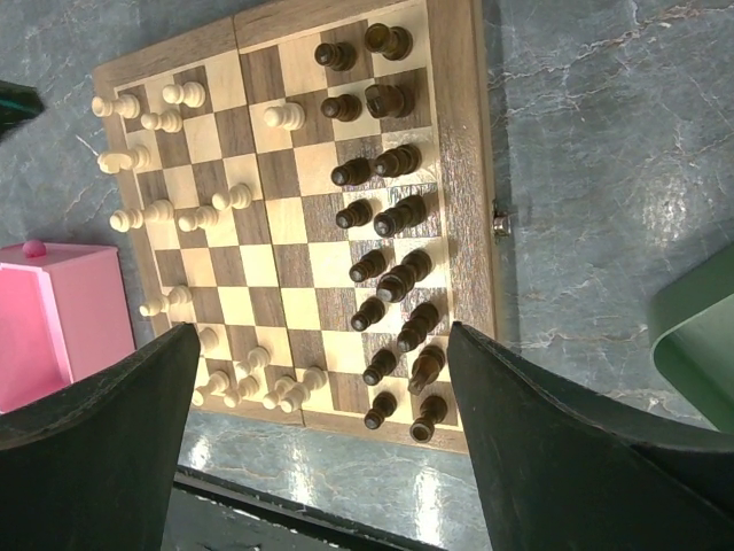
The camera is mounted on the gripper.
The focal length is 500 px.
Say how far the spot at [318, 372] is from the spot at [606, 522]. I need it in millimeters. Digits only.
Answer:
288
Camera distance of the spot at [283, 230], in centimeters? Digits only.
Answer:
32.9
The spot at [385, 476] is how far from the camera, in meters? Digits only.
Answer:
0.387
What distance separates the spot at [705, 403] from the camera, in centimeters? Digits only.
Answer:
24.4
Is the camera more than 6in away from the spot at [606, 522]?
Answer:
No
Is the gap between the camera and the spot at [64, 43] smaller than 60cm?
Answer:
Yes
